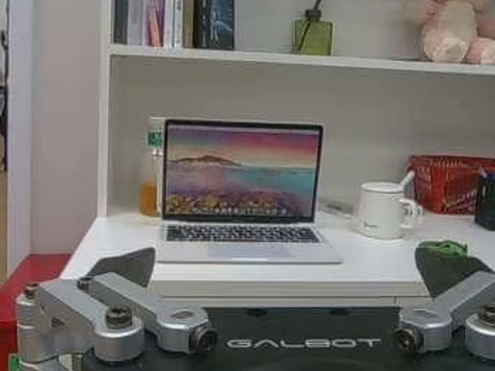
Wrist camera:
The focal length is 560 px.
Input: The laptop at (241, 180) width (centimetres)? Reply in plain English.
Output: I'd put it at 29.2 cm.
